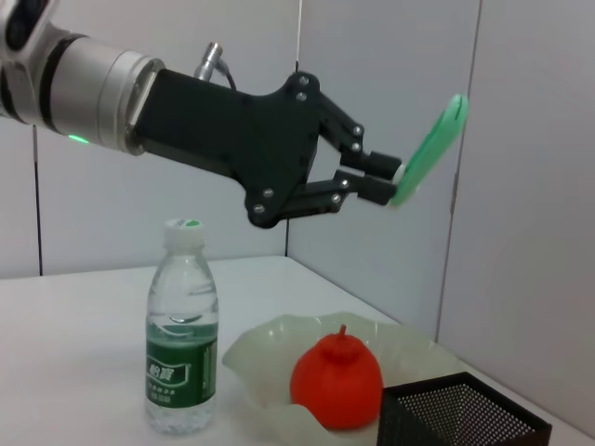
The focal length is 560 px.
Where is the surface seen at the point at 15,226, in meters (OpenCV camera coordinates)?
(-0.416, 0.003, 0.819)

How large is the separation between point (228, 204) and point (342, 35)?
1.089ft

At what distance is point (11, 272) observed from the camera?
0.831 meters

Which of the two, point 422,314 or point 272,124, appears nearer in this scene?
point 272,124

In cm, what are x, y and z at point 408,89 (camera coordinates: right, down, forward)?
(13.0, -16.8, 70.4)

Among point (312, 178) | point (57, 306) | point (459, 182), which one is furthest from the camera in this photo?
point (312, 178)

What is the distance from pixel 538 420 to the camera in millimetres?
332

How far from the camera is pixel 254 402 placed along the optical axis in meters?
0.447

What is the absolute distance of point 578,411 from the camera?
1.710 ft

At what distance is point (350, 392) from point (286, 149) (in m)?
0.269

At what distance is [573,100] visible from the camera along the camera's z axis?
506 mm

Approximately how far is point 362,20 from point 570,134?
0.376 metres

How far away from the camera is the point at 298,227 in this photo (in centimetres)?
98.3

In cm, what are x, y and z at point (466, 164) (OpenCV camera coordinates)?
(17.9, -6.6, 62.5)

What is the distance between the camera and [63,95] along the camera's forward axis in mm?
295

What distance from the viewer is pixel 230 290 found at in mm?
830

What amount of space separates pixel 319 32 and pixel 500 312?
0.521 meters

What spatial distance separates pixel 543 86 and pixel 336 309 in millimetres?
393

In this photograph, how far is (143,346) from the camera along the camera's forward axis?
24.99 inches

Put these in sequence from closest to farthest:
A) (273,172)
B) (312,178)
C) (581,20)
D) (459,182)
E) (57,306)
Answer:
(273,172)
(581,20)
(459,182)
(57,306)
(312,178)

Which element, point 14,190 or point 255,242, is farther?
point 255,242

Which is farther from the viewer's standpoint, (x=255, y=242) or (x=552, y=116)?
(x=255, y=242)

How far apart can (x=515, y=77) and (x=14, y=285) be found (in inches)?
27.29
